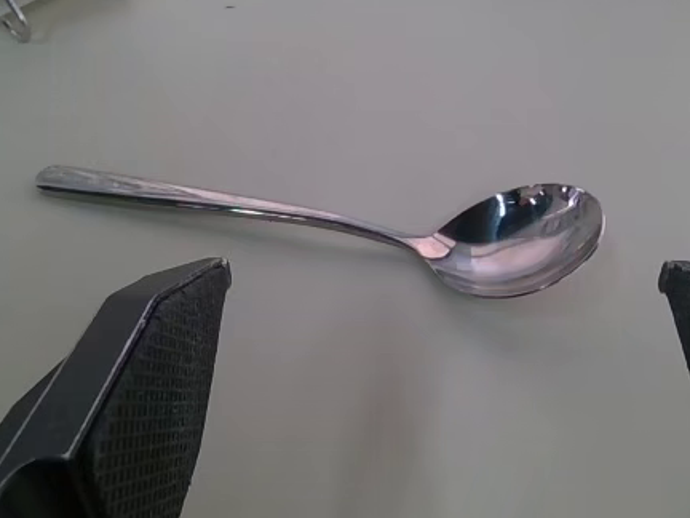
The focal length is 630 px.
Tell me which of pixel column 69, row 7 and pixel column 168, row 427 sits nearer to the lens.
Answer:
Pixel column 168, row 427
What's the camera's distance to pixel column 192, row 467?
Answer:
About 8.4cm
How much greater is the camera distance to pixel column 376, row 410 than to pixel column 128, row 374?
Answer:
About 7.8cm
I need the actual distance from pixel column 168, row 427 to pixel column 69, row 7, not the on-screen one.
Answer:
About 24.8cm
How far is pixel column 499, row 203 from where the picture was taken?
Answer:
About 17.6cm
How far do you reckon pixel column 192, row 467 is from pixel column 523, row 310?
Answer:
About 10.3cm
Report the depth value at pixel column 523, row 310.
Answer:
About 16.2cm
